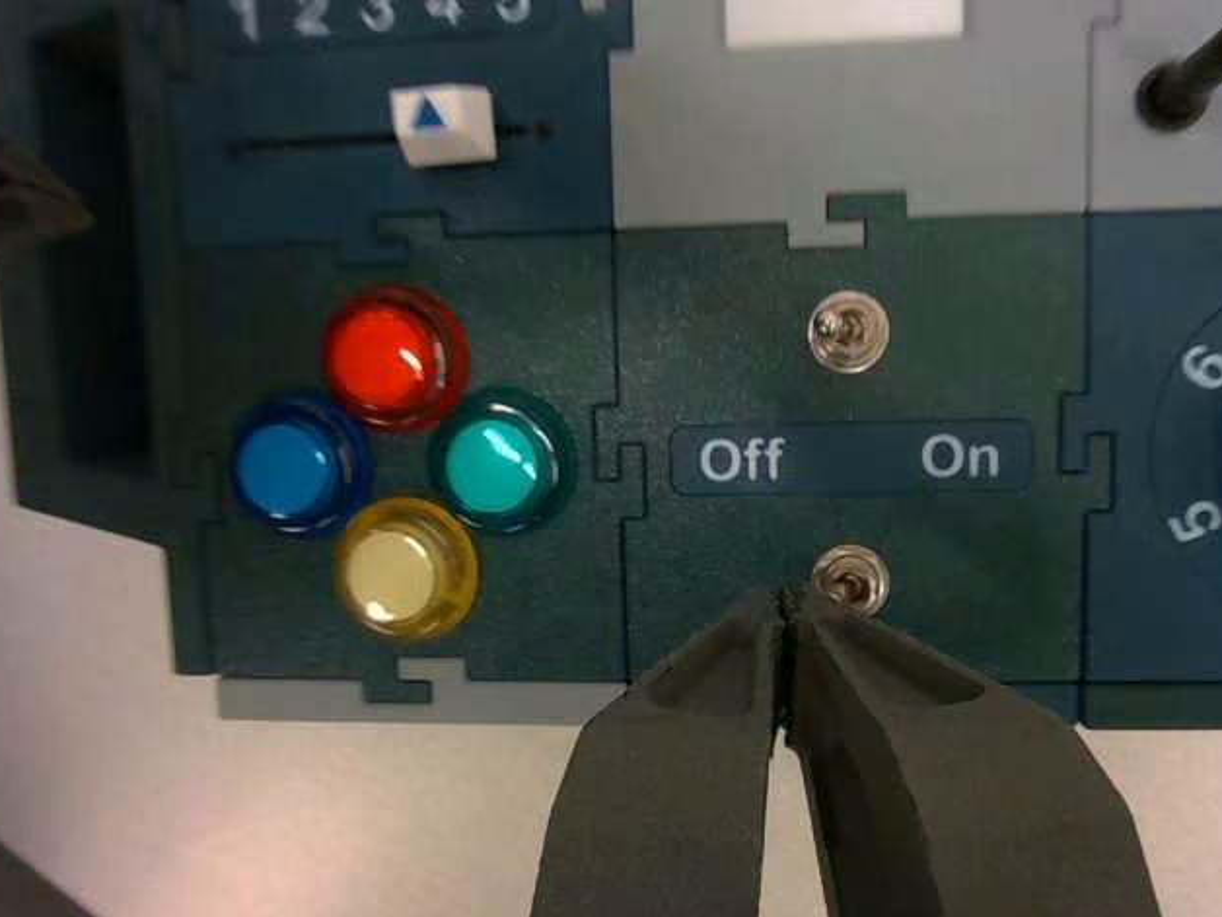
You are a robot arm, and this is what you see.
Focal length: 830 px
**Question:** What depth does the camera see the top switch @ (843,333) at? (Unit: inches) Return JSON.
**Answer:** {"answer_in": 6.8}

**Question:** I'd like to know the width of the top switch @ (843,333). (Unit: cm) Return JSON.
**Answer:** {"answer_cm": 1.7}

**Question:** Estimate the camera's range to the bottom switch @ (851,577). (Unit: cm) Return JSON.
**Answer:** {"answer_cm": 17.7}

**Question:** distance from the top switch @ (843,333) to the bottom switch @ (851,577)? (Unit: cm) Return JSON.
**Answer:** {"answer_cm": 5.2}

